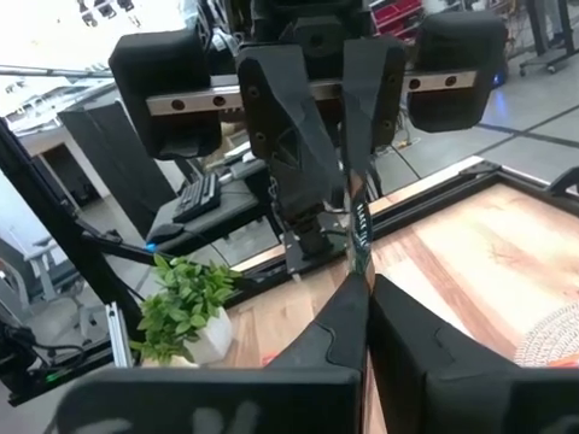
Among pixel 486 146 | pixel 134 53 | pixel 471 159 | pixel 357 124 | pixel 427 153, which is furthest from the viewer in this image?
pixel 427 153

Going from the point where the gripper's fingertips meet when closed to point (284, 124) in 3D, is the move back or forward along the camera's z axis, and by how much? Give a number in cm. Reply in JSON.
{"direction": "forward", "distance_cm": 8.8}

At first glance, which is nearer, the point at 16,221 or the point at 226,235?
the point at 226,235

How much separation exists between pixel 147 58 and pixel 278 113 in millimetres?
63

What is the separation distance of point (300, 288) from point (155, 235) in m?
0.563

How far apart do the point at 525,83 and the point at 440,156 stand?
176.5 centimetres

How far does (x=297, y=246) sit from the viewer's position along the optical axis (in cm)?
78.6

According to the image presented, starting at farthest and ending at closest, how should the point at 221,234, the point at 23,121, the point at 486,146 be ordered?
the point at 23,121 > the point at 486,146 > the point at 221,234

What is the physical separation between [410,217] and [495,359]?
680mm

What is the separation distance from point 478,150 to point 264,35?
10.532 ft

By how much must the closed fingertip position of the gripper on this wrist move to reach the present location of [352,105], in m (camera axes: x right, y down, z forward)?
(0.006, -0.067, 0.060)

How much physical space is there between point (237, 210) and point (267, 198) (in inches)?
3.62

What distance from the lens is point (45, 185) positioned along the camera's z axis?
0.662 meters

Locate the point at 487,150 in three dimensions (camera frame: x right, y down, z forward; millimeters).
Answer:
(1575, -532, 2974)

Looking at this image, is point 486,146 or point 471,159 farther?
point 486,146

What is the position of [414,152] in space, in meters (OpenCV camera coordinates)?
(1.154, -0.595, 3.532)

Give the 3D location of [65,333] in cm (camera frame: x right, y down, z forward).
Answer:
(-178.5, 93.6, 331.6)

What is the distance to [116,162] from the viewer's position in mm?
3793

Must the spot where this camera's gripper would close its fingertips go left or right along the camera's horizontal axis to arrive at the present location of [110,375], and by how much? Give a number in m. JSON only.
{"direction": "left", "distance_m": 0.038}

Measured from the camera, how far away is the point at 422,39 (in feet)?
0.634

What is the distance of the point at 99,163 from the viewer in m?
3.804

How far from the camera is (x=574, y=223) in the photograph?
497 millimetres

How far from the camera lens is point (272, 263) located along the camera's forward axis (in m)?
0.789

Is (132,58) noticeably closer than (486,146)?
Yes

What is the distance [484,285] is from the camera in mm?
480

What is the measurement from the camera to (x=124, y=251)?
70.3cm

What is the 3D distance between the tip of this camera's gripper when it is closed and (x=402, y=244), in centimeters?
58.3
